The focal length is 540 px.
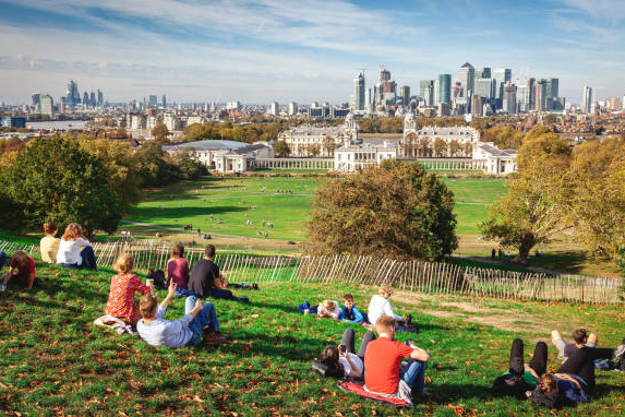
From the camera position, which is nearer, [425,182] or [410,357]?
[410,357]

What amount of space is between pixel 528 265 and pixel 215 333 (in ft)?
98.5

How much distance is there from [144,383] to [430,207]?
24.6m

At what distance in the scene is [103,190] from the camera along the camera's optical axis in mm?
35430

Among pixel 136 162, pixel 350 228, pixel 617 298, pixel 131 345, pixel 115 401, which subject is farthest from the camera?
pixel 136 162

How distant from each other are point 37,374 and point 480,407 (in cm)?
624

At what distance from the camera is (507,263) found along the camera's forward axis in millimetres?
35167

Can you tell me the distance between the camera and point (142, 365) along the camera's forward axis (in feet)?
26.1

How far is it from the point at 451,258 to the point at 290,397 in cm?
2967

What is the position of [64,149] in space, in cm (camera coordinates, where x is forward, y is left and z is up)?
(3573, 1639, 394)

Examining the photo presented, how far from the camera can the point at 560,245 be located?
4329 centimetres

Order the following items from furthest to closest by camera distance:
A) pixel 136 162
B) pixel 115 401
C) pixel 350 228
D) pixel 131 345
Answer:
pixel 136 162
pixel 350 228
pixel 131 345
pixel 115 401

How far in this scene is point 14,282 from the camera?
1065 cm

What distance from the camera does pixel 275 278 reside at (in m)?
20.1

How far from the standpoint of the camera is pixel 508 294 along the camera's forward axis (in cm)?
1938

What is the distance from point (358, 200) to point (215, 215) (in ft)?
117

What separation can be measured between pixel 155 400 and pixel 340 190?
775 inches

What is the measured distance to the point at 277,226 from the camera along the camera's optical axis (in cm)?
5194

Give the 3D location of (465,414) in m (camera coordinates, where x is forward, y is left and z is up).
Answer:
(7.45, -2.12, -2.86)

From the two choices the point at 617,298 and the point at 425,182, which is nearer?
the point at 617,298

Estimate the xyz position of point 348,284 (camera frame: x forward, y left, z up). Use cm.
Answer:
(1777, -119, -251)

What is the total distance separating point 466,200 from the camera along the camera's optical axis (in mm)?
73781

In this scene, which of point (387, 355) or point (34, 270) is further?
point (34, 270)
